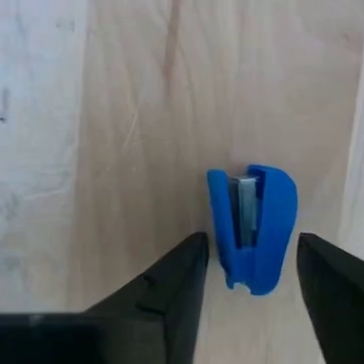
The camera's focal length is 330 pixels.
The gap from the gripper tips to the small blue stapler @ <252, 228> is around 3 cm.
